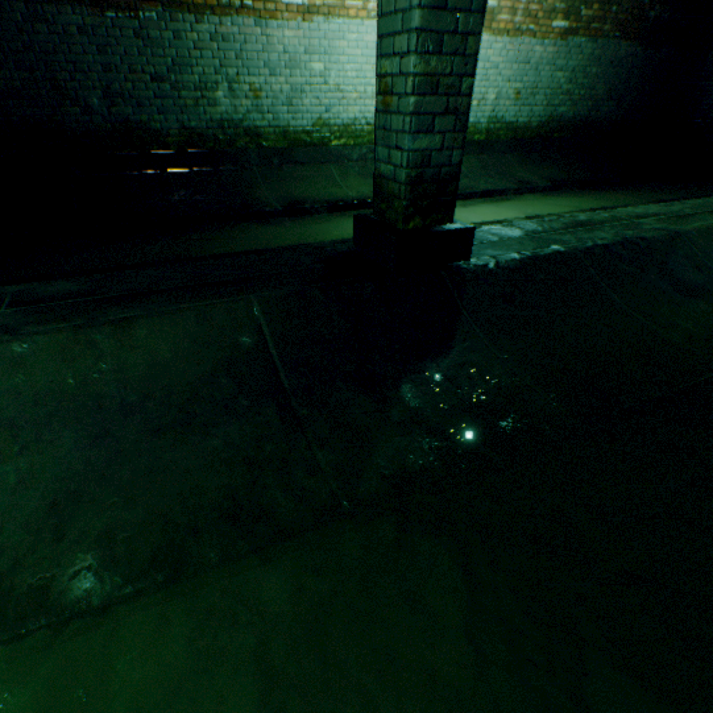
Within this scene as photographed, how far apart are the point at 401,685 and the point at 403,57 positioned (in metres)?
2.88

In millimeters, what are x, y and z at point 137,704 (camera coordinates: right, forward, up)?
(-628, 1152, -999)

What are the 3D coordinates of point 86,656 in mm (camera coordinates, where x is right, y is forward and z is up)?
(-840, 1254, -936)

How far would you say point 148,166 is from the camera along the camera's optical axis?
618 centimetres

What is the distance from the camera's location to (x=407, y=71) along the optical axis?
7.87 feet

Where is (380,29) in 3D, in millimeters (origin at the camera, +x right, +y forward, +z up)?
(134, 2552, 1887)

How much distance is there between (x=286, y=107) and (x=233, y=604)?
7.08 meters

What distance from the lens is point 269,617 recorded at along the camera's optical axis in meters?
1.37

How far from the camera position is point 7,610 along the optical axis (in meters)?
1.25

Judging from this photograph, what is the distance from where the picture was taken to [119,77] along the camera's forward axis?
5.68 m

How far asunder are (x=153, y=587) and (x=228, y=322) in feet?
4.34

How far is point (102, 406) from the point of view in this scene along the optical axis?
189 centimetres

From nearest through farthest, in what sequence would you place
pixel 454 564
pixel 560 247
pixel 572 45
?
pixel 454 564 < pixel 560 247 < pixel 572 45

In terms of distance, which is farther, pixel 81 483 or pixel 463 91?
pixel 463 91

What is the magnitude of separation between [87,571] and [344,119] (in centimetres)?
742

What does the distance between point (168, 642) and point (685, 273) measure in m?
4.21

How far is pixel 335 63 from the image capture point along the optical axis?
6.70m

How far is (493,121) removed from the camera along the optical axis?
834cm

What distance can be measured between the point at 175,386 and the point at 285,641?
122 centimetres

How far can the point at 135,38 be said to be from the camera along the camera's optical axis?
5574 millimetres

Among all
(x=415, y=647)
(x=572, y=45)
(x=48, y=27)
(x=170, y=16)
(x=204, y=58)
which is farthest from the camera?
(x=572, y=45)

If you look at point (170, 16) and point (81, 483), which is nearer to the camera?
point (81, 483)
